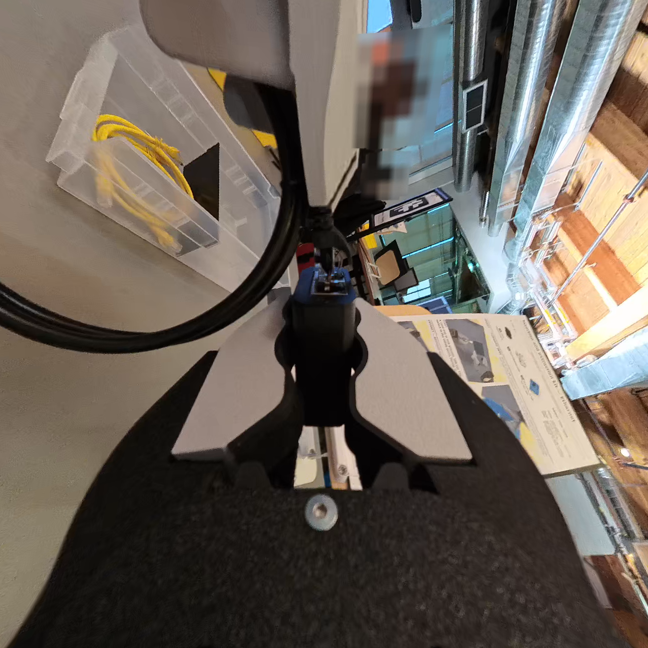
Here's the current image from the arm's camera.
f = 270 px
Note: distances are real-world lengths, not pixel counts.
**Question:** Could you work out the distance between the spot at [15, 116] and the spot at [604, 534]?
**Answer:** 6.75 m

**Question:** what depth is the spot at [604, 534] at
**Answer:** 4.06 m

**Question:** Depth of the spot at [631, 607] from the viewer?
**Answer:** 4.37 m

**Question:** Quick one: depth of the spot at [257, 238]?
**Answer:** 0.52 m

